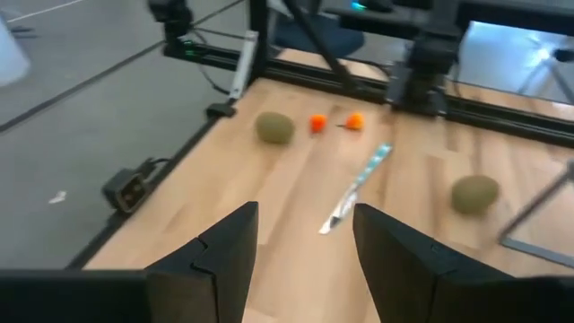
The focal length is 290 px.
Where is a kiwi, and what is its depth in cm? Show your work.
Pixel: (475, 188)
Opposite edges: (475, 175), (475, 213)
Apparent size = 213 - 175 = 38 px
Actual size ≈ 5.6 cm
Depth = focal length · actual size / apparent size = 290 · 5.6 / 38 = 42.7 cm
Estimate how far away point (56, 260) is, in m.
1.23
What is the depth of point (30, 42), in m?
2.69
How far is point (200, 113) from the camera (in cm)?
200.3
